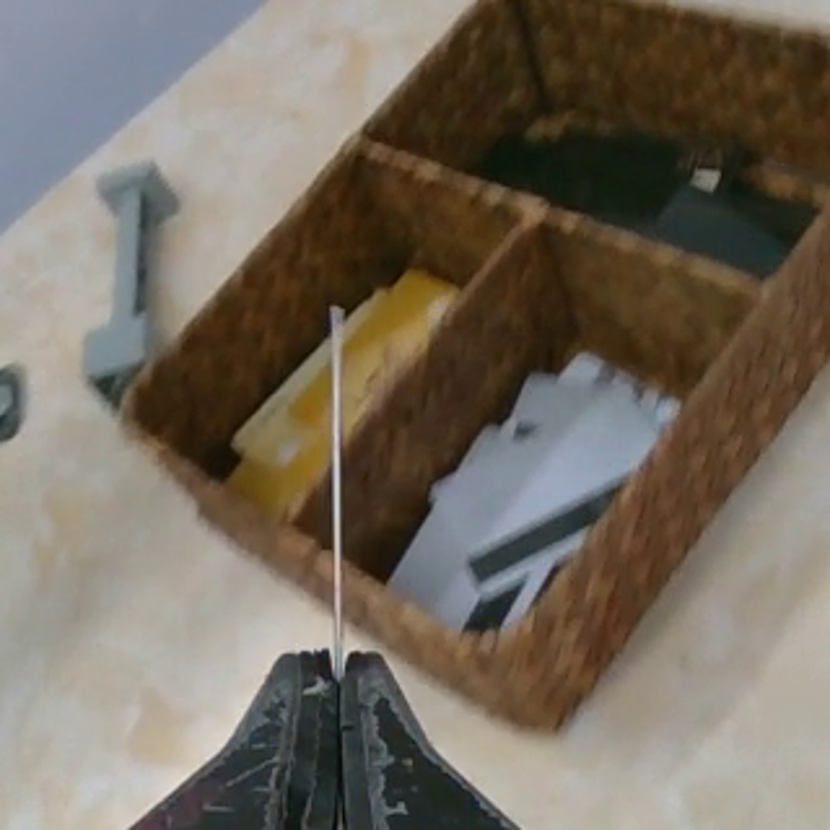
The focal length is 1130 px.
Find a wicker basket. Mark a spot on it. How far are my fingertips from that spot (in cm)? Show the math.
Where the fingertips would meet: at (336, 681), depth ≈ 14.9 cm
Wicker basket: at (569, 53), depth ≈ 49.3 cm
Ahead = object depth - fingertip depth = 49.3 - 14.9 = 34.4 cm
Right of the fingertips ≈ 9.3 cm
Down from the fingertips ≈ -22.9 cm
Total distance = √(ahead² + right² + down²) = √(34.4² + 9.3² + (-22.9)²) = 42.4 cm
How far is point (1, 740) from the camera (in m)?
0.467
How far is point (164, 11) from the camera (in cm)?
67.3
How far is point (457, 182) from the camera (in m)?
0.424
